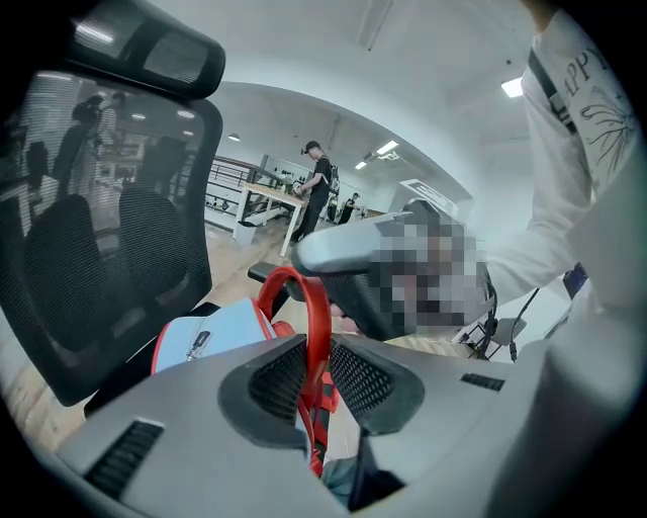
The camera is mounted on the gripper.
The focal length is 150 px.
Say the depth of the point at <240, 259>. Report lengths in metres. Its depth is about 1.544 metres.
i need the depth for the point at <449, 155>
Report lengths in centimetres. It's 174.5 centimetres away.
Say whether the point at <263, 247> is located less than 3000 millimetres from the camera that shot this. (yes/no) yes
